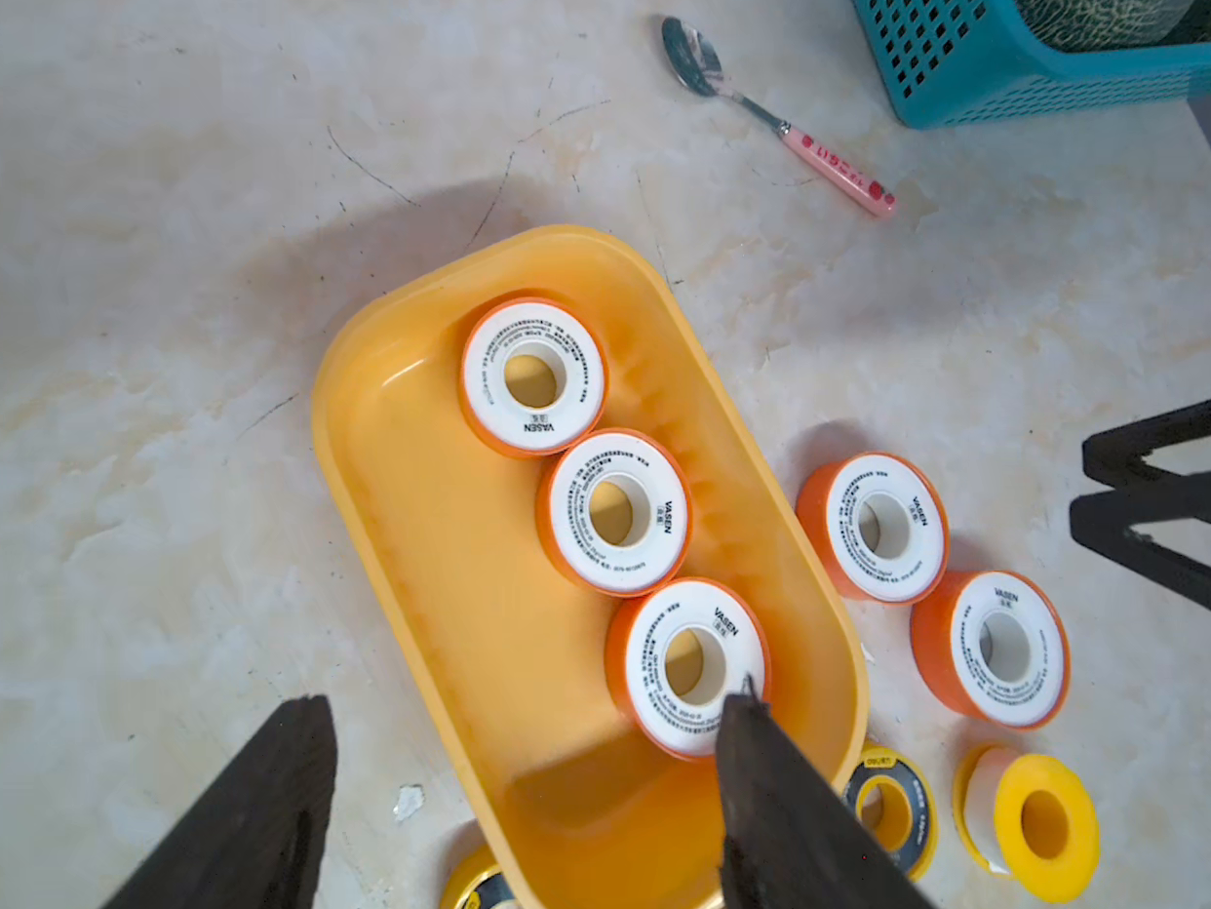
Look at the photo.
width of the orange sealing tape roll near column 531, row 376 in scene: 7 cm
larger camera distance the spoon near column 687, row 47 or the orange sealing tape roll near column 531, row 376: the spoon
